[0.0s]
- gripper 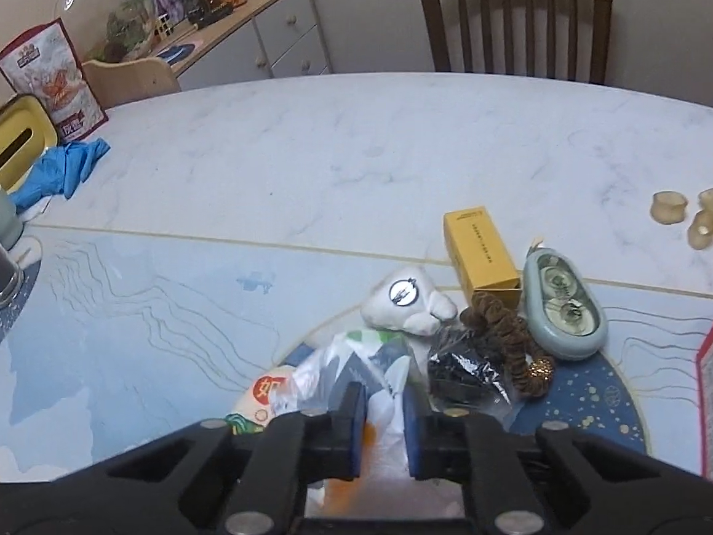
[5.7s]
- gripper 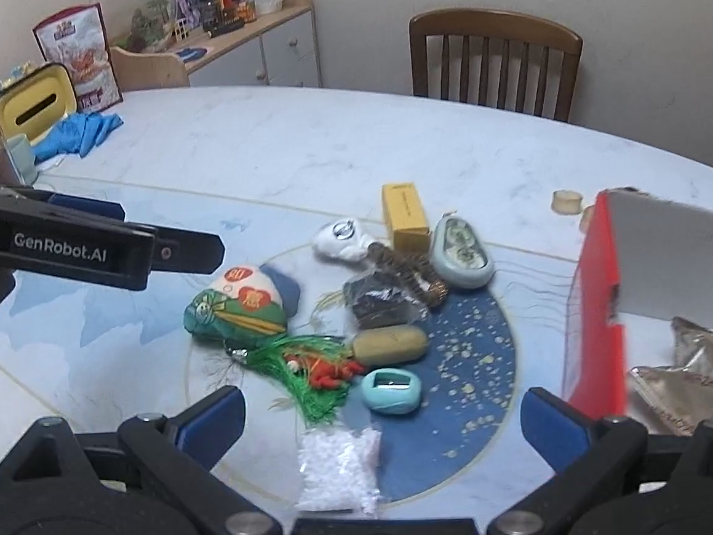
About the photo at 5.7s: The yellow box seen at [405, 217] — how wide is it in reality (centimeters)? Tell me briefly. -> Looks like 3.6 cm.
